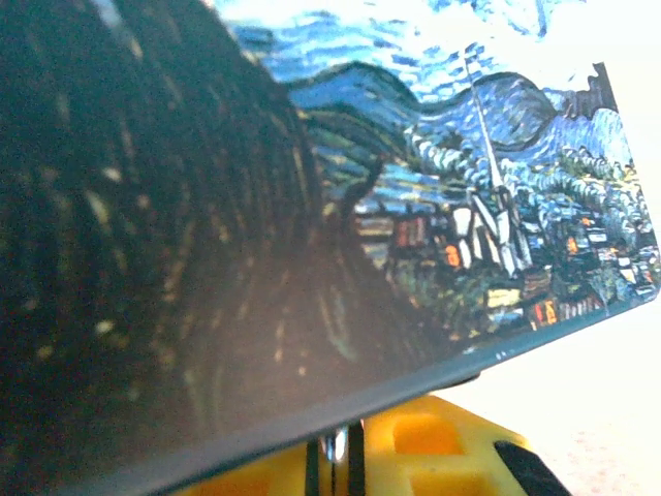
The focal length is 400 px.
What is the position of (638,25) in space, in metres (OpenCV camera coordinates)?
(0.332, -0.239, 0.429)

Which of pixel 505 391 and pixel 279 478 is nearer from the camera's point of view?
pixel 279 478

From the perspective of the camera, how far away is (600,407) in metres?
0.29

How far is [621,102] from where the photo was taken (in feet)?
1.23

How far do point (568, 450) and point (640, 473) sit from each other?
13.6cm

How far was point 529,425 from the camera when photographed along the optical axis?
22.9 centimetres

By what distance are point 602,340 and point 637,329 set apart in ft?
0.27

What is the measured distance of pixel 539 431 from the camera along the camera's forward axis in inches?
9.28

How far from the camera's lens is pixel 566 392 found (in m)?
0.26

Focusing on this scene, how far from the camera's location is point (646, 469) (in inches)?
13.19

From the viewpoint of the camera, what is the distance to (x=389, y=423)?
0.07 m

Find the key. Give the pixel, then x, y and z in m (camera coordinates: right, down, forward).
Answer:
(334, 446), at (0.001, 0.030, 0.060)

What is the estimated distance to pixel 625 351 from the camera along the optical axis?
0.33 metres

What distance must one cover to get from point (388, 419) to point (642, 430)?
39.4 centimetres

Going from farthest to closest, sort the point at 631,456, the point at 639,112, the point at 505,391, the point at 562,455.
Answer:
the point at 639,112, the point at 631,456, the point at 562,455, the point at 505,391

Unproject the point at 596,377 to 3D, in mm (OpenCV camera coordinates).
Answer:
(194, 95, 290)

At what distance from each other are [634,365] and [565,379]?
0.13 metres

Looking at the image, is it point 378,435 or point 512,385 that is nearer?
point 378,435
